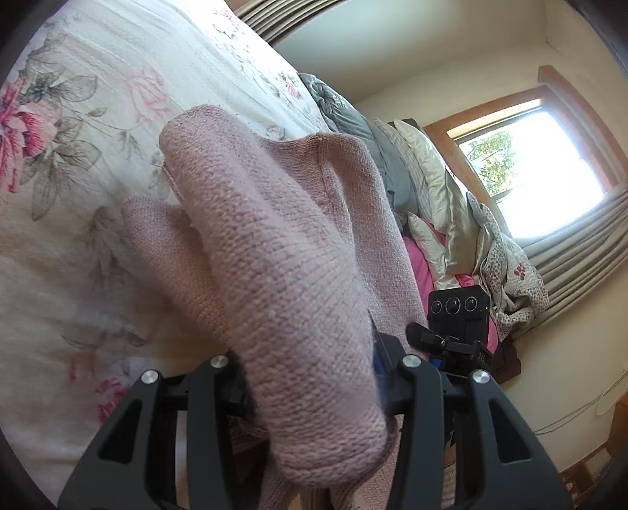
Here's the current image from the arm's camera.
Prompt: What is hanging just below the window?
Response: A gathered, grey-beige curtain

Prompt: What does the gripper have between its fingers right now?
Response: It is holding a soft pink knitted garment.

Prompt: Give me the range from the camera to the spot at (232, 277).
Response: 7.2 centimetres

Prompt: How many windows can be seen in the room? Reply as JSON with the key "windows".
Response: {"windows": 1}

